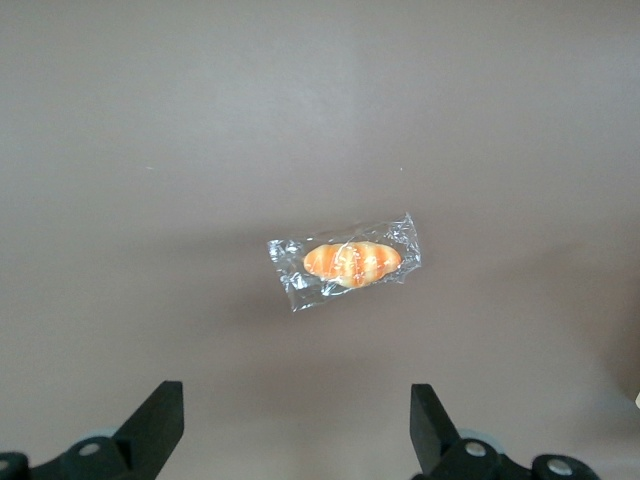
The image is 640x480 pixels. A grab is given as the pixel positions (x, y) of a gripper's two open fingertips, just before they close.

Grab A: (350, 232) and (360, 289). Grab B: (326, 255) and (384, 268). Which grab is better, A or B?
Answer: A

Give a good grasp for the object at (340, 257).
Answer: [[351, 232], [358, 290]]

